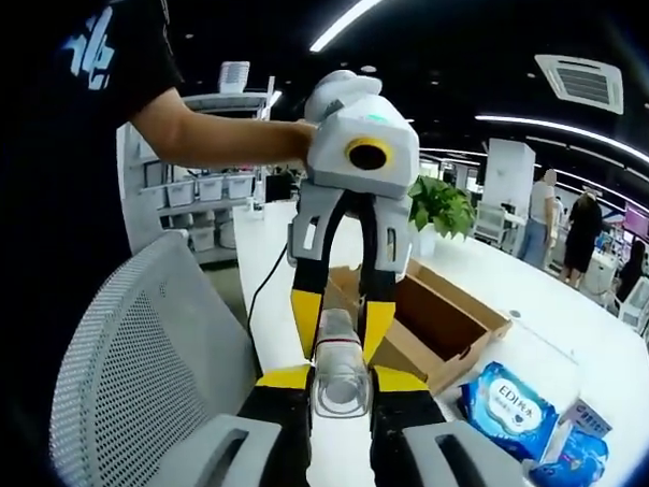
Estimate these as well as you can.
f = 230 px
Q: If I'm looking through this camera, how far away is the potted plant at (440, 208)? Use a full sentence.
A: The distance from the camera to the potted plant at (440, 208) is 70.7 cm.
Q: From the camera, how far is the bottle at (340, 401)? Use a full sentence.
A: The bottle at (340, 401) lies at roughly 8.3 cm from the camera.
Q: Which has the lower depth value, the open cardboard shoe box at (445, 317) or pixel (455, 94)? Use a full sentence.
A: Of the open cardboard shoe box at (445, 317) and pixel (455, 94), the shallower in depth is the open cardboard shoe box at (445, 317).
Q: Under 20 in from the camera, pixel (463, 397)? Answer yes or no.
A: Yes
